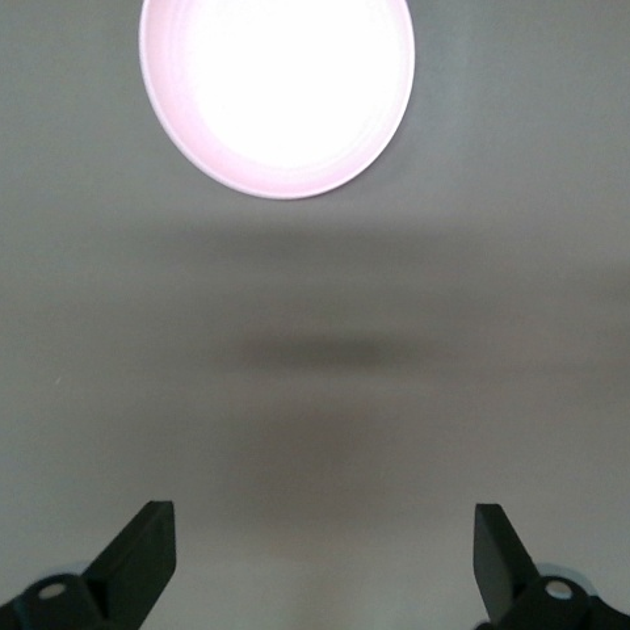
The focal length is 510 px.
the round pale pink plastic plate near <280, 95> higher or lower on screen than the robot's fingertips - higher
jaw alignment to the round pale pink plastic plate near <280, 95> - left: 51 millimeters and up: 216 millimeters
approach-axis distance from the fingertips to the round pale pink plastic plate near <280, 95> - 247 millimeters
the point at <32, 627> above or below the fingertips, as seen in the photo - below
